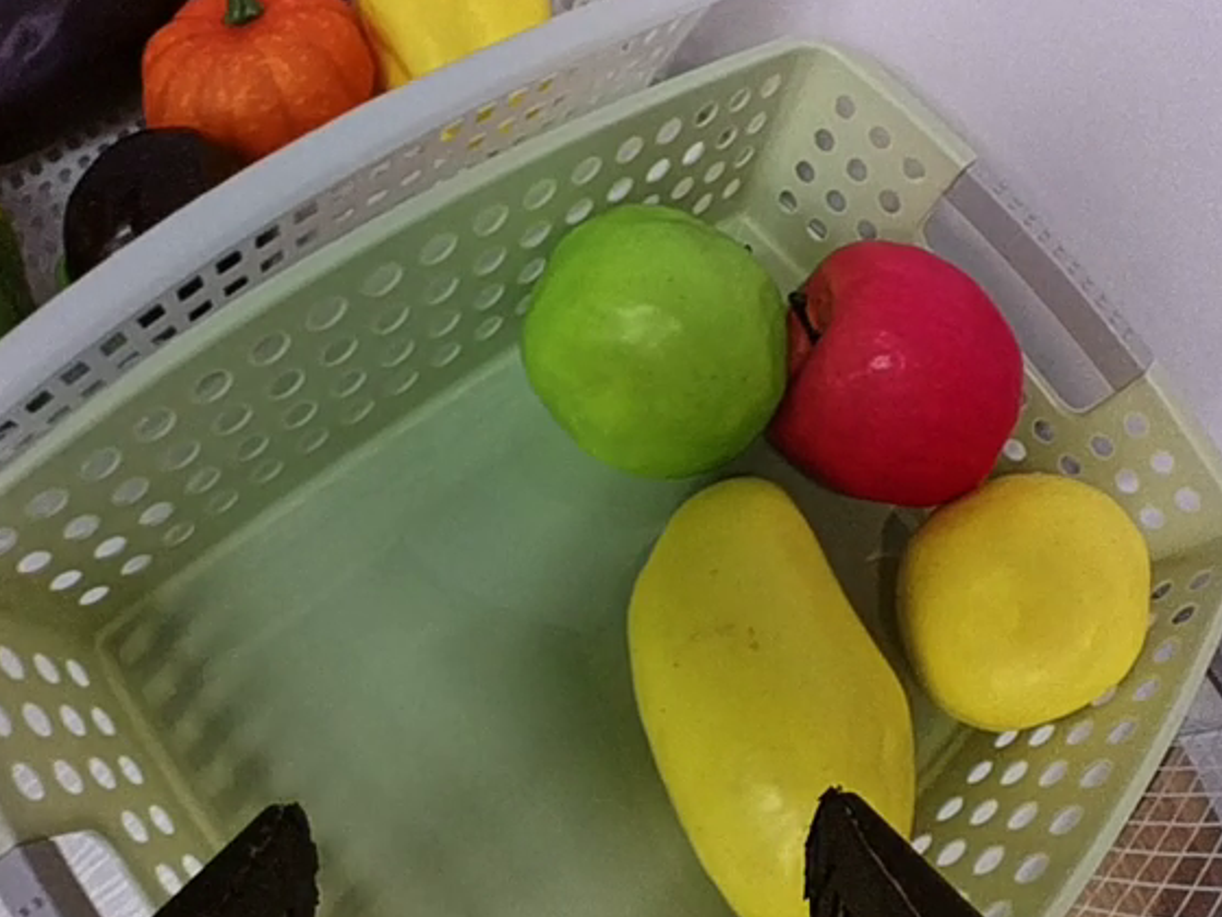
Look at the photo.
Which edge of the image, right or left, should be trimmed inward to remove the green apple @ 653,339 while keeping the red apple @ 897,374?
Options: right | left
left
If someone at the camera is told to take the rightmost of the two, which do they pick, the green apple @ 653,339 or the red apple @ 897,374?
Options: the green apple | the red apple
the red apple
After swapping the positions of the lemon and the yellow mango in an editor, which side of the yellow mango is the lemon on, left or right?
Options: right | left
left
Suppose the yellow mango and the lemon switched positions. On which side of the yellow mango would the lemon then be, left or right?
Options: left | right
left
